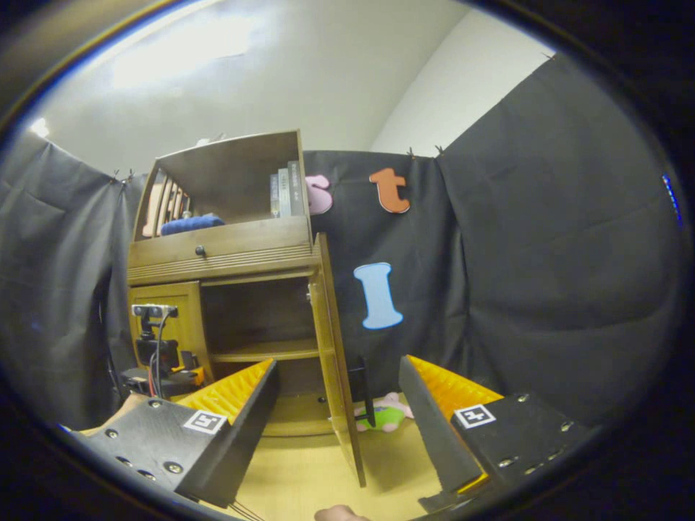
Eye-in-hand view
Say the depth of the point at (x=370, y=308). 97 cm.
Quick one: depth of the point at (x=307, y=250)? 58 cm.
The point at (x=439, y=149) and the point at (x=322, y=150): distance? 77 cm.
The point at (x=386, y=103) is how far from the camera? 230 cm.
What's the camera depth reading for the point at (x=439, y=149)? 129 cm.
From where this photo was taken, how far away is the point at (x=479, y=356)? 92 cm.
